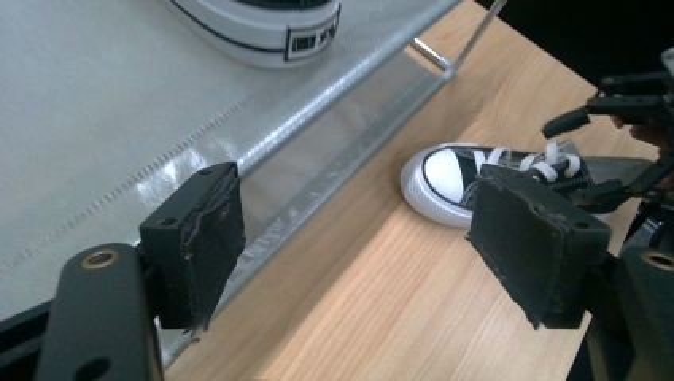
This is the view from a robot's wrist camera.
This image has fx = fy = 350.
### Quick sanity check: pixel (170, 361) more than 560 millimetres out from the camera?
no

### Along the viewing direction, how far away is pixel (178, 197), in mm? No need to be exact.
82 millimetres

### Roughly how far is pixel (385, 134) from pixel (88, 294) in the actual scene, in mm? No need to be exact.
358 millimetres

### camera to pixel (574, 346) distance pls
In mm, please. No need to be exact.
337 millimetres

### Taking depth into account, what's the distance between pixel (256, 78) and pixel (574, 346), in mm? No need to be exact.
384 millimetres

### Along the viewing direction, how far away is pixel (385, 134), in mm? No need to be exact.
395 millimetres

### Please verify whether the lens is less than 30 millimetres from pixel (151, 296).
no

### What's the distance between pixel (170, 361) and pixel (151, 296), in mm? No need to be exact.
240 millimetres

